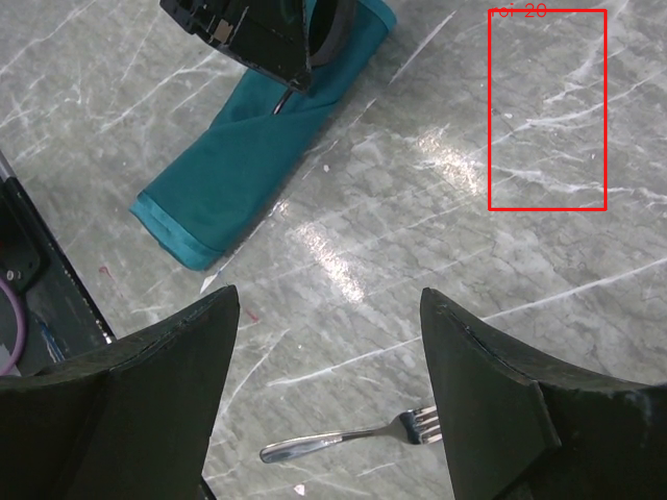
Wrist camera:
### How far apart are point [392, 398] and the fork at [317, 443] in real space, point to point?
The distance separating point [392, 398] and the fork at [317, 443] is roughly 7.0 centimeters.

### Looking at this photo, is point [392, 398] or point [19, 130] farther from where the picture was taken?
Between point [392, 398] and point [19, 130], the greater distance from the camera belongs to point [19, 130].

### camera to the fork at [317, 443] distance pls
The fork at [317, 443] lies at roughly 30.5 centimeters from the camera.

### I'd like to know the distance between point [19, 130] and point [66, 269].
The distance from point [19, 130] to point [66, 269] is 17.2 centimeters.

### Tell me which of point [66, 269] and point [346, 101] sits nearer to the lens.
Comparing point [66, 269] with point [346, 101], the nearer to the camera is point [346, 101].

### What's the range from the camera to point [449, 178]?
The distance between the lens and point [449, 178] is 27.6 centimeters.

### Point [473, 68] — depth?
The distance from the camera to point [473, 68] is 27.3 centimeters.

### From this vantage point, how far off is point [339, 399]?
Point [339, 399] appears at a camera distance of 30.0 centimeters.

